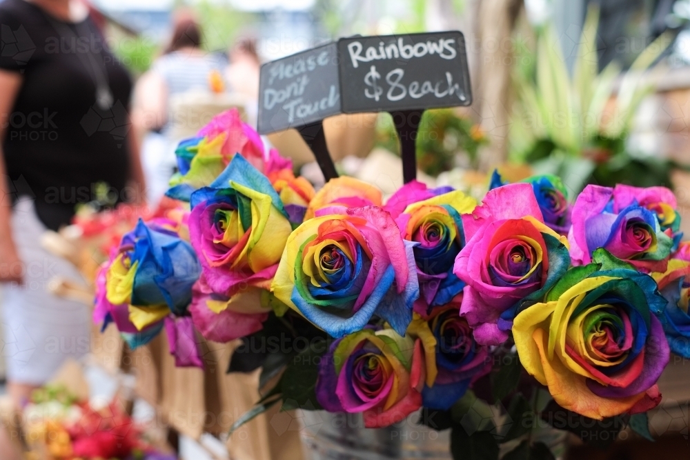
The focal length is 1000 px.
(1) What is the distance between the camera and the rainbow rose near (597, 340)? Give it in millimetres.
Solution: 400 mm
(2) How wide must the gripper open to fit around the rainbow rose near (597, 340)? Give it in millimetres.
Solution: 66 mm
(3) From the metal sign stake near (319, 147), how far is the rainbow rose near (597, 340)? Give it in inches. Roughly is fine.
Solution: 8 in
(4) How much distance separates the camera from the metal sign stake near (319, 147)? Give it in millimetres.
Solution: 533 mm
